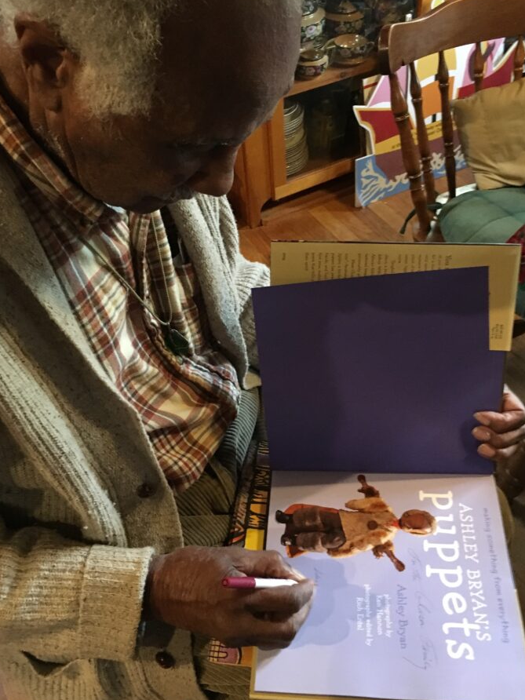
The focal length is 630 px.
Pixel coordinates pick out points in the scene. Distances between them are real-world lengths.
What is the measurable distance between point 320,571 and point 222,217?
1.70 feet

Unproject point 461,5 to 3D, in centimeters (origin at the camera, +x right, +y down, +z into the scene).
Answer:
(42, -74, 133)

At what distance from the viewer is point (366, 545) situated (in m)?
0.75

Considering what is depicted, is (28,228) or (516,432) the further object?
(516,432)

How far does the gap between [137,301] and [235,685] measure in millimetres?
486

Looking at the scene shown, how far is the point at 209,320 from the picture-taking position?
89 centimetres

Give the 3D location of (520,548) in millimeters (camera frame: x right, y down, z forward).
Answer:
(560, 431, 1355)

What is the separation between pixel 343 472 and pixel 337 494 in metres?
0.03

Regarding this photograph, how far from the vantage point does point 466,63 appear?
2.08m

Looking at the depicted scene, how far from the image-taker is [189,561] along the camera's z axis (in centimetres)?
70

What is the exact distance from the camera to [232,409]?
0.90 meters

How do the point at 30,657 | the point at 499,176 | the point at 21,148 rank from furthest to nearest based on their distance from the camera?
the point at 499,176 > the point at 30,657 > the point at 21,148

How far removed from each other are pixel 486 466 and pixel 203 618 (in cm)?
39

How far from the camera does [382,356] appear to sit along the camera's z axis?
2.36ft

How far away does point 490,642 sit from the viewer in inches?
26.4

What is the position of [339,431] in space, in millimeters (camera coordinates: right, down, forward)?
(96, 101, 780)

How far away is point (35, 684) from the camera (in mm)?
781

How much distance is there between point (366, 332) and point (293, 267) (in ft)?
0.37

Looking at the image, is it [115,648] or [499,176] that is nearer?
[115,648]

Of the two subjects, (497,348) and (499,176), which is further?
(499,176)

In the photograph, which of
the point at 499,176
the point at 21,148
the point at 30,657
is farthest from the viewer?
the point at 499,176

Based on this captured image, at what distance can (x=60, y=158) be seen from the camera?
621mm

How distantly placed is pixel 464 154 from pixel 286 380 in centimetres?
117
